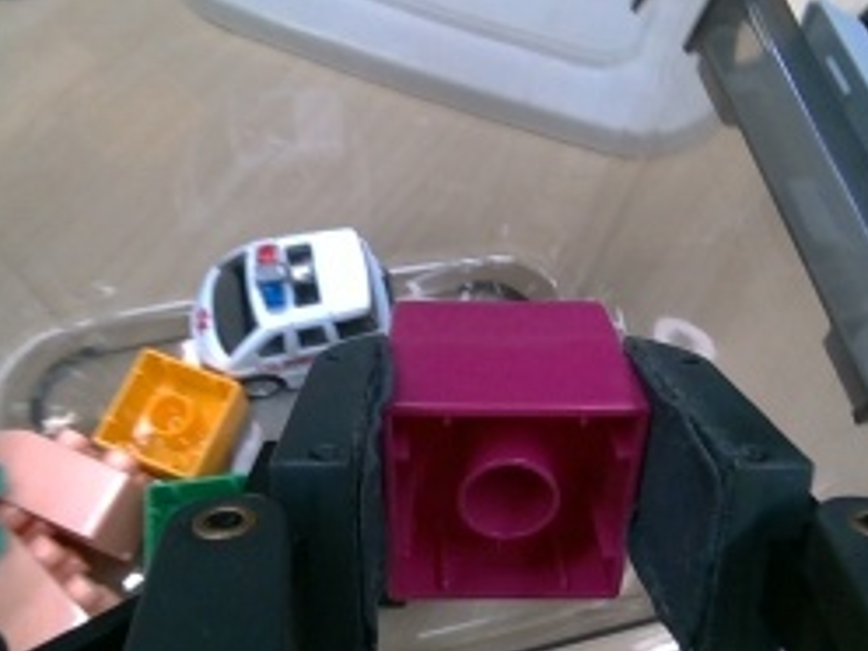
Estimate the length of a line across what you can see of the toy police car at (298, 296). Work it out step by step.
Real size ~ 6.2 cm
Opposite edges: (199, 356), (373, 252)
Apparent size = sqrt((373 - 199)**2 + (356 - 252)**2) = 203 px
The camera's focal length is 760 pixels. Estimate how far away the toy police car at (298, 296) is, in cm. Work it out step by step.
Depth = focal length * real size / apparent size = 760 * 6.2 / 203 = 23.2 cm
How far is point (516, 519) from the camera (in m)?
0.101
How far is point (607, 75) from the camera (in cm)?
30.9
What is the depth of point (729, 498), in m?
0.076
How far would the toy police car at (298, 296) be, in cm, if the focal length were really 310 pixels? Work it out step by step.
Depth = focal length * real size / apparent size = 310 * 6.2 / 203 = 9.5 cm
